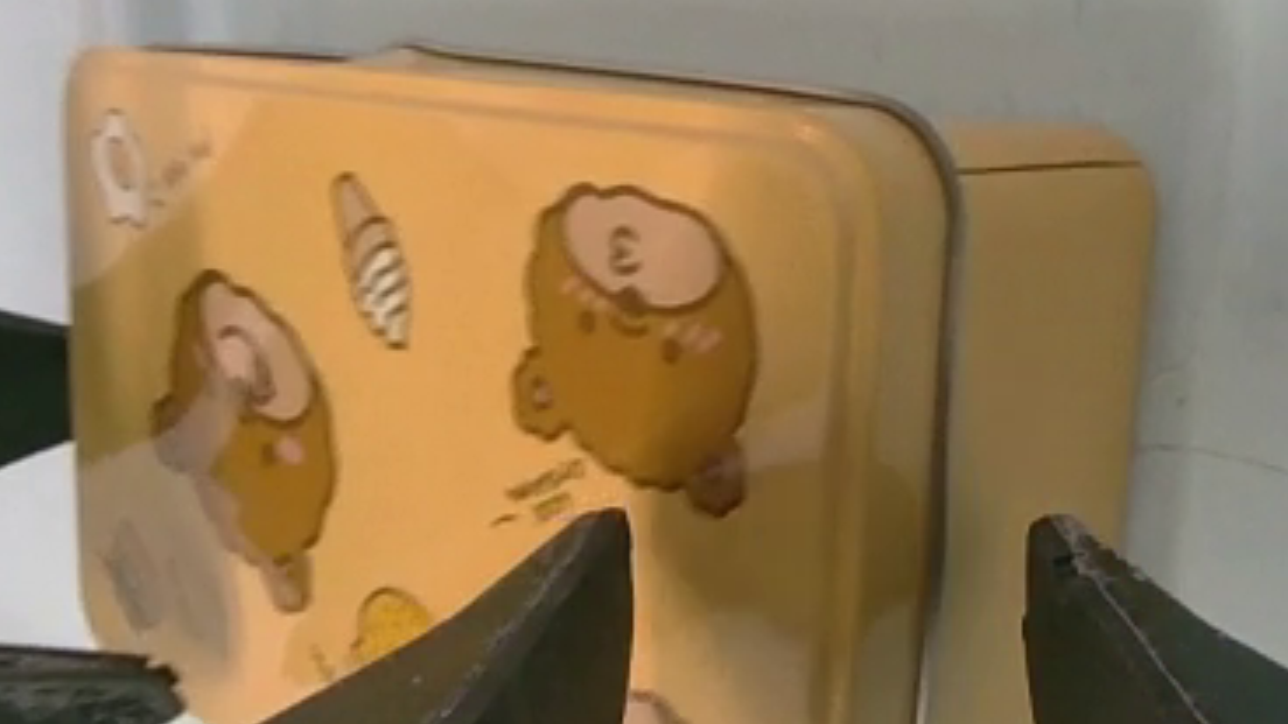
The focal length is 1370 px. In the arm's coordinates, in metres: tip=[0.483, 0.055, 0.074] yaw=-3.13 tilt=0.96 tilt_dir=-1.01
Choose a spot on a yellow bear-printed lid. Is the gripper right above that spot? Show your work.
Yellow bear-printed lid: pixel (418, 309)
Where the gripper would land: (823, 543)
Gap right in the image ~ -0.069 m
Gap up in the image ~ 0.024 m
Image right, in the arm's axes = (cos(yaw), sin(yaw)) = (cos(-3.13), sin(-3.13)) = (-1.000, -0.012)
Image up, in the arm's axes = (-sin(yaw), cos(yaw)) = (0.012, -1.000)
Move = gap right * image right + gap up * image up = -0.069 * (-1.000, -0.012) + 0.024 * (0.012, -1.000) = (0.069, -0.023) m
Target = tip + move = (0.483, 0.055) + (0.069, -0.023) = (0.552, 0.032) m
Distance to move = sqrt(0.069**2 + (-0.023)**2) = 0.073 m
Lined up (within 0.02 m)? 0.073 >= 0.02, so no
